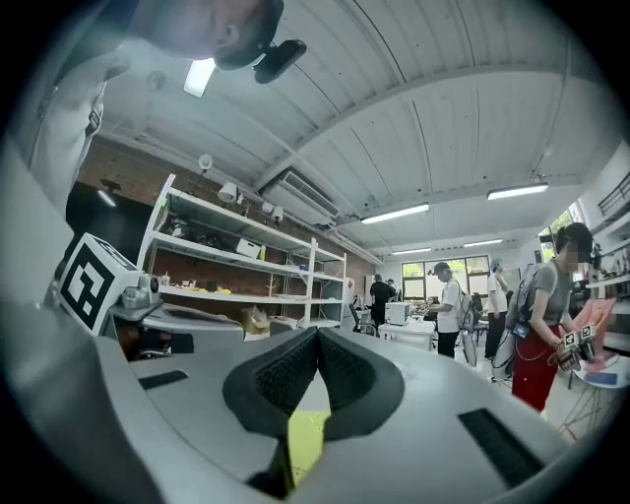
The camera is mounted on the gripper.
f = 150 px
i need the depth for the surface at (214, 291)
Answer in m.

Looks like 1.397 m.

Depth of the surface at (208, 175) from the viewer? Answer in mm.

Looks like 1905 mm.

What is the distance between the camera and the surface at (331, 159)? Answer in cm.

That's 202.2 cm.

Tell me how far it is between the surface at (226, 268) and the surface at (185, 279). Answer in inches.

Just about 24.3 in.

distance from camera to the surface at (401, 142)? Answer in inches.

About 60.6 in from the camera.

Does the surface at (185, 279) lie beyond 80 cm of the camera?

Yes

